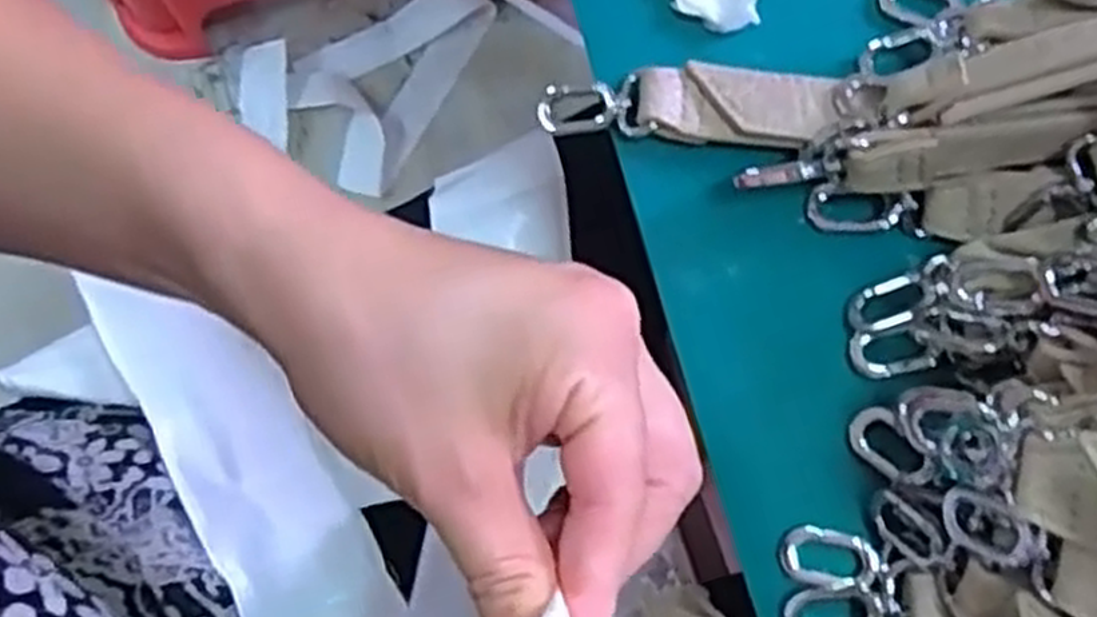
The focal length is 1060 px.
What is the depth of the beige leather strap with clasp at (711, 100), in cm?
34.7
